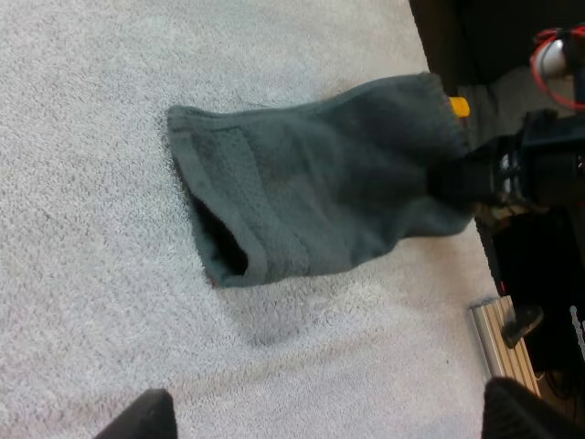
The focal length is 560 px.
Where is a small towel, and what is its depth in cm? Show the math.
Position in the image: (312, 189)
Opposite edges: (312, 104), (335, 271)
Span in the image = sqrt((335 - 312)^2 + (271 - 104)^2) = 169 px
Physical span: about 13.8 cm
Distance = focal length * physical span / span in the image = 560 * 13.8 / 169 = 45.7 cm
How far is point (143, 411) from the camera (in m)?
0.084
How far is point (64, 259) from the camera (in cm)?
27.9
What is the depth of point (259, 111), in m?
0.412
